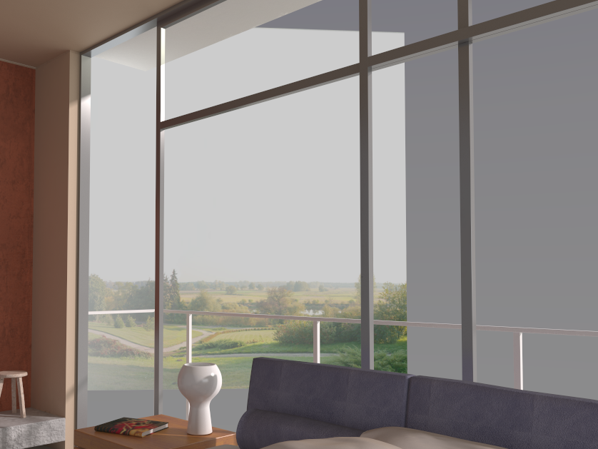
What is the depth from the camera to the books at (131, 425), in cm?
324.0
